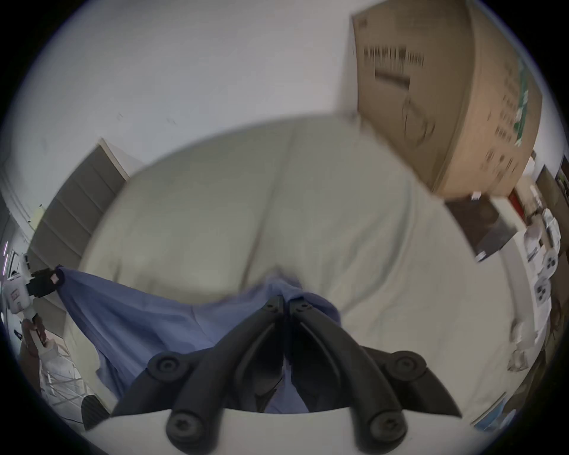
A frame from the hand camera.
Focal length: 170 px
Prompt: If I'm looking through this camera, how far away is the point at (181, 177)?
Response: About 55.2 cm from the camera.

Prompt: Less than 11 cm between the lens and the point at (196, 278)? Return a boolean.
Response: false

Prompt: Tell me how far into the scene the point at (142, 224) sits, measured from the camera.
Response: Estimated at 43.8 cm.

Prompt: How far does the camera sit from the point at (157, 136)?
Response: Estimated at 68.0 cm.

